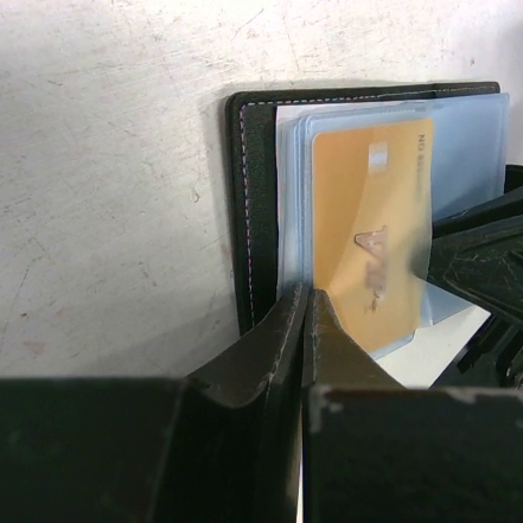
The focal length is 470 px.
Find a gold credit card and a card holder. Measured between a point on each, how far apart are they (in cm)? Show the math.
Gold credit card: at (370, 172), depth ≈ 15.2 cm
Card holder: at (249, 110), depth ≈ 12.4 cm
Gap across the image ≈ 3.7 cm
Depth gap = 15.2 − 12.4 = 2.8 cm
Distance = √(gap across the image² + depth gap²) = √(3.7² + 2.8²) = 4.6 cm
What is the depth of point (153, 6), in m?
0.106
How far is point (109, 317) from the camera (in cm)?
11.2
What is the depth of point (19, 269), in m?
0.096
